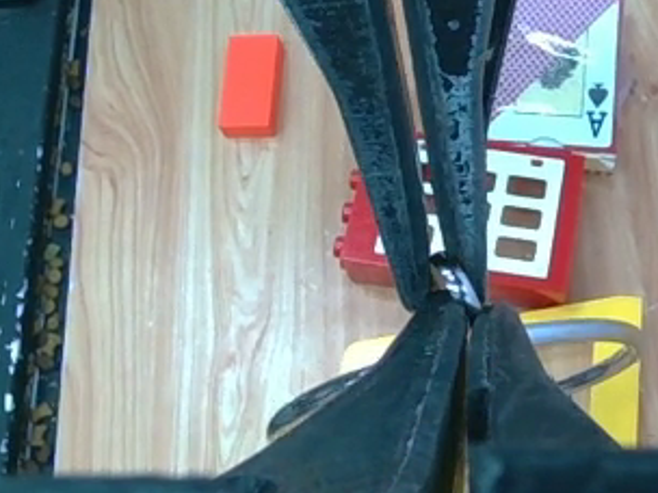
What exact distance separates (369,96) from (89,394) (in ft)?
1.10

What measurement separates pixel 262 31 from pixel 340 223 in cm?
11.5

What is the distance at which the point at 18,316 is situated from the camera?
17.69 inches

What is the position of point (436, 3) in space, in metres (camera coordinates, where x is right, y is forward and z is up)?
(0.014, 0.115, 0.031)

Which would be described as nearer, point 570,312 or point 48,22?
point 570,312

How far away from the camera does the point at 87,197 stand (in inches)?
18.28

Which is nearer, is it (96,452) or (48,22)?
(96,452)

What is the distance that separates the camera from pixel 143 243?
1.481 feet

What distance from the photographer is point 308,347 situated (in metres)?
0.42

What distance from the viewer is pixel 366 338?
415 millimetres

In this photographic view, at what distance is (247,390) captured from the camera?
41.7cm

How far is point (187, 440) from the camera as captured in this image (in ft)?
1.36

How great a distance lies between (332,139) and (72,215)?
0.13m

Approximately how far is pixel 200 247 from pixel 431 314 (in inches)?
12.46

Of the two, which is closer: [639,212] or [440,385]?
[440,385]

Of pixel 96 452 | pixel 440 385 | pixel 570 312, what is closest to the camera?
pixel 440 385

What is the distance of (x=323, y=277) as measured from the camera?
428 millimetres

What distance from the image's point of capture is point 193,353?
0.43 meters

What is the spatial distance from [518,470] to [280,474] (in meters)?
0.05

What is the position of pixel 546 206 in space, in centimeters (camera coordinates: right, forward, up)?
(9.2, 38.4, 1.7)

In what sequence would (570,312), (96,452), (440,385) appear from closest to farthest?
1. (440,385)
2. (570,312)
3. (96,452)

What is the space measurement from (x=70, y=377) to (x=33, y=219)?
0.267ft

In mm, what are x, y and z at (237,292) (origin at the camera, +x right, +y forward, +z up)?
(-39, 434, -20)
